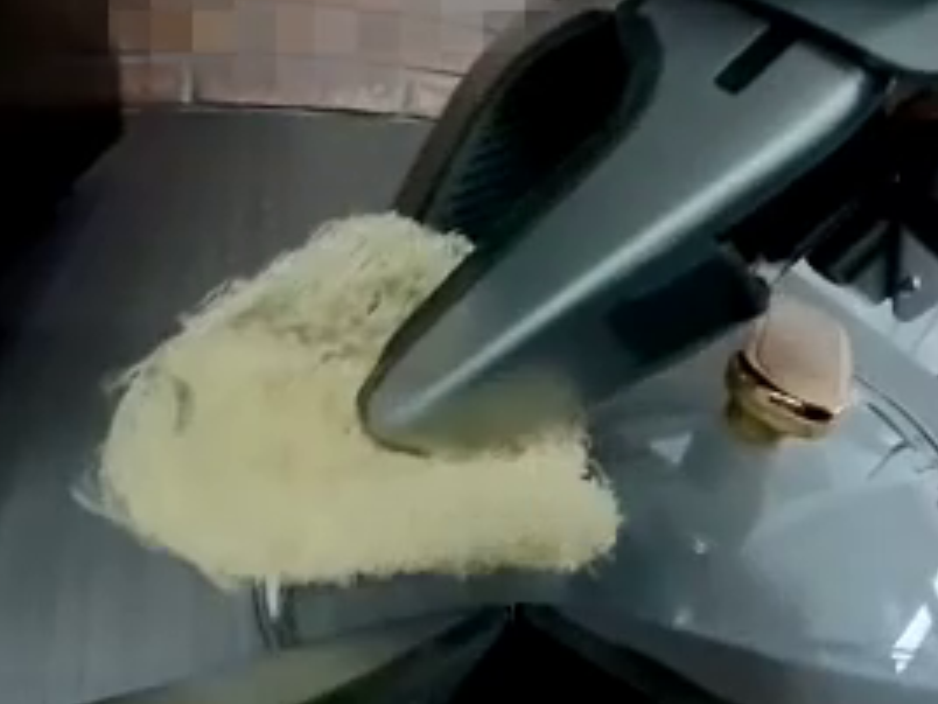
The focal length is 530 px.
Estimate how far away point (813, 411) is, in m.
0.13
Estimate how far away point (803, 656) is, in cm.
13.8
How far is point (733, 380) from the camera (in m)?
0.14
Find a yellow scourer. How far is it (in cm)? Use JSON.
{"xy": [243, 464], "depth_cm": 9.9}
